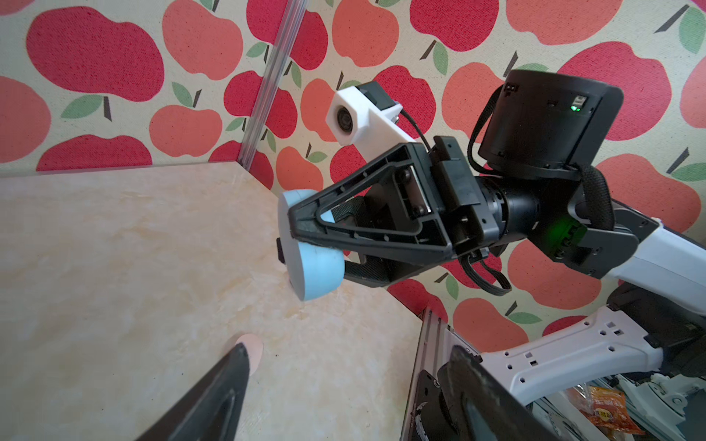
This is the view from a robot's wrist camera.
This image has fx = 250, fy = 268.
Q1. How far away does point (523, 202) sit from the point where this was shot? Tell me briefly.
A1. In camera coordinates, point (523, 202) has a depth of 6.2 inches.

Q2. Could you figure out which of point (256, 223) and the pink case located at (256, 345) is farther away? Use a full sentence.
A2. For point (256, 223) versus the pink case located at (256, 345), the deeper object is point (256, 223).

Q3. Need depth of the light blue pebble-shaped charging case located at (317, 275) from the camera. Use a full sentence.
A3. From the lens, the light blue pebble-shaped charging case located at (317, 275) is about 5.3 inches away.

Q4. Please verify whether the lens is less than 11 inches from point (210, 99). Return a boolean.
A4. false

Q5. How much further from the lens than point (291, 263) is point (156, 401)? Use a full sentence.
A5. The difference in camera distance, point (156, 401) minus point (291, 263), is 5.2 inches.

